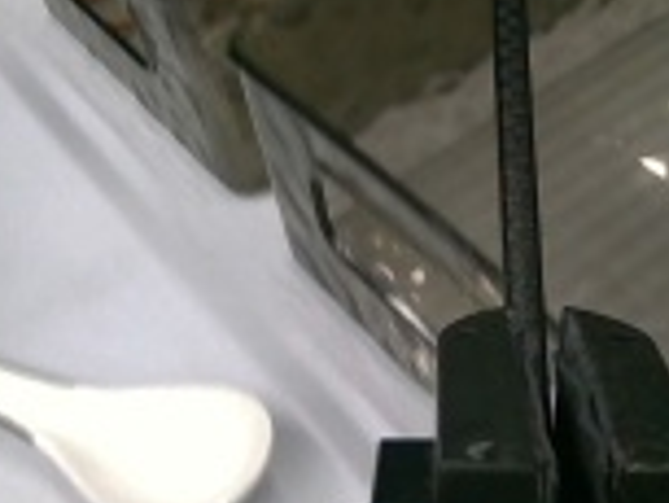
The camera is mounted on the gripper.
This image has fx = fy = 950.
Query: does the camera sit more than 0.2 m from the spot at pixel (x=343, y=220)
Reply YES or NO.
Result: YES
Query: Looking at this photo, would you say the spot at pixel (x=369, y=435) is nearer to the camera than the spot at pixel (x=439, y=63)? Reply YES or NO.
Result: YES
Query: need distance the spot at pixel (x=216, y=286) to the spot at pixel (x=439, y=63)
I need it in metres. Round it. Number only.
Result: 0.10
Query: Need to know the nearer one: the spot at pixel (x=6, y=28) or the spot at pixel (x=264, y=28).
Result: spot at pixel (x=264, y=28)
Query: what is distance of the spot at pixel (x=662, y=177) to the camera
I need it in metres. Round it. Number only.
Result: 0.29
Query: Along the viewing direction, how far away is the spot at pixel (x=216, y=286), in metres? Round it. Number only.
Result: 0.29
